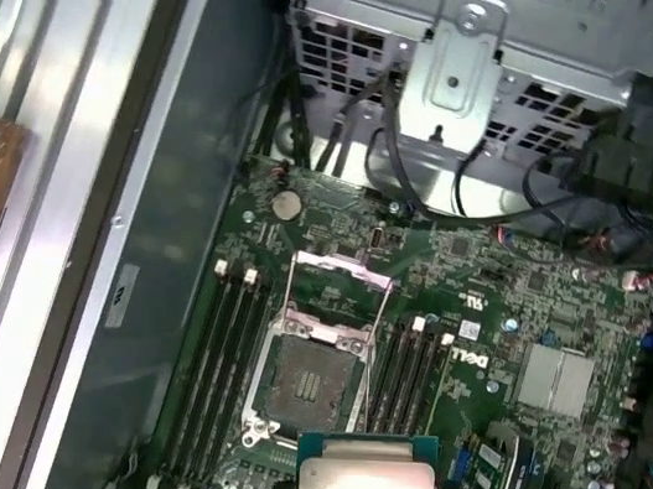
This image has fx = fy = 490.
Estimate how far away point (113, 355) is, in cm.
24.0
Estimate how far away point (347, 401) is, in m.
0.33
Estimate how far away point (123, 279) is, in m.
0.22
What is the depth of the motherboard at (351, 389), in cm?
33.5
